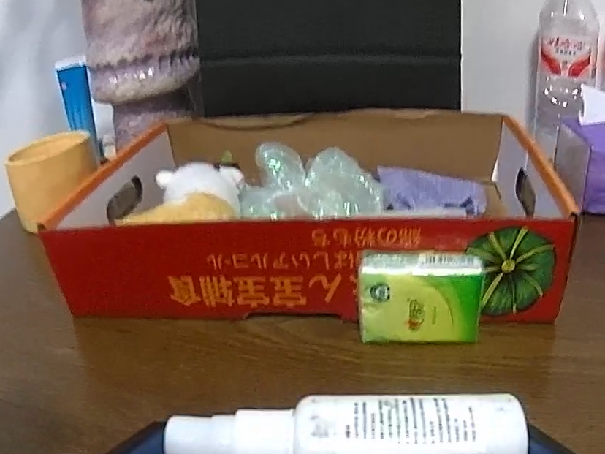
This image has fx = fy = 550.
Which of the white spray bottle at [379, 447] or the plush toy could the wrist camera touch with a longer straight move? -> The plush toy
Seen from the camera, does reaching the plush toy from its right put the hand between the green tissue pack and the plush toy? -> Yes
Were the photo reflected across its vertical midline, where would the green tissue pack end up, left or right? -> Left
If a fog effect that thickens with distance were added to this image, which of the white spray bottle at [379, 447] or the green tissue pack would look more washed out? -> The green tissue pack
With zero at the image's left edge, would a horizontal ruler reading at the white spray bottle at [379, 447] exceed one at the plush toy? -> Yes
